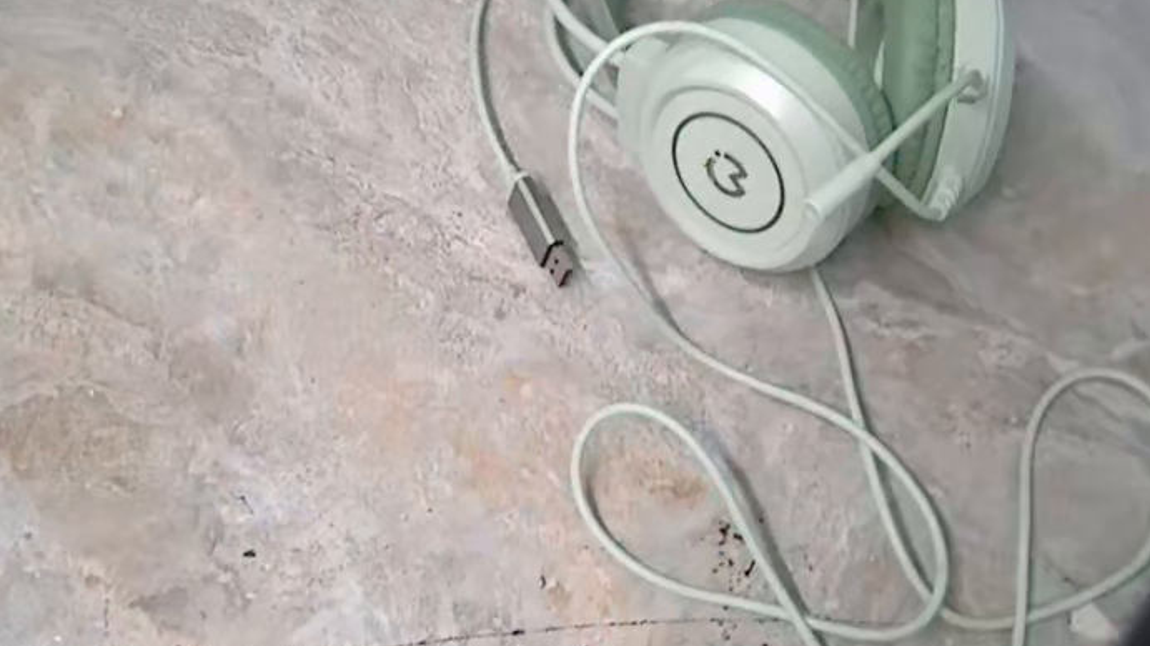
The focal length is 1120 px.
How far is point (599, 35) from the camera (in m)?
0.54
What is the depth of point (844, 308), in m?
0.48
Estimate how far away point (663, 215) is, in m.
0.49
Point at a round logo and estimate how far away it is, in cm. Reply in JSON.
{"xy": [729, 175], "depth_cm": 44.2}
